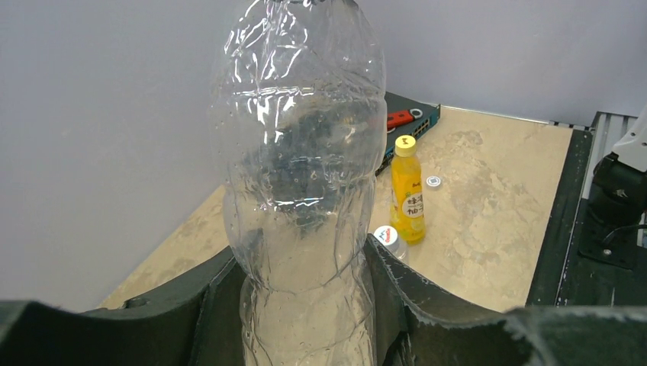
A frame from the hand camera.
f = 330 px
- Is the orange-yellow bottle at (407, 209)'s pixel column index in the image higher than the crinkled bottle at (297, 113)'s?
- yes
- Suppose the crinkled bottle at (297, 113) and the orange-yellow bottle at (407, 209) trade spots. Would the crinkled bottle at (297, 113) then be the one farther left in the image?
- no
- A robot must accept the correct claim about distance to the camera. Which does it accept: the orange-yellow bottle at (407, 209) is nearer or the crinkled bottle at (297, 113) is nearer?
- the crinkled bottle is nearer
